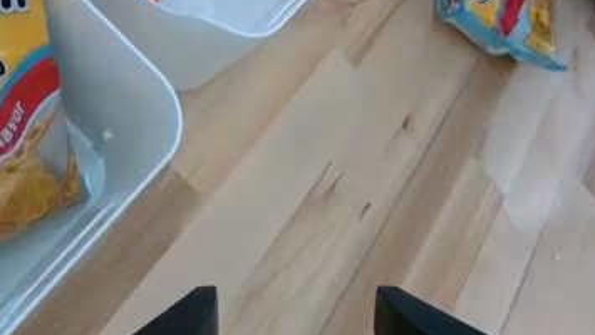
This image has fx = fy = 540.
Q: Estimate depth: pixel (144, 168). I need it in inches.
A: Somewhere near 8.6 in.
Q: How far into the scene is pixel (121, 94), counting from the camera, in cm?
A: 21.6 cm, roughly.
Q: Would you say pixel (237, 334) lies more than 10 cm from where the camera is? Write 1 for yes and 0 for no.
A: 1
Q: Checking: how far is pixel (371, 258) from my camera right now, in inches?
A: Pixel (371, 258) sits about 13.5 in away.
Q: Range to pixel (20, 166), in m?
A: 0.190 m or so.
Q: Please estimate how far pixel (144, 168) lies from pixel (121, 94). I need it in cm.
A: Straight line: 3.1 cm.
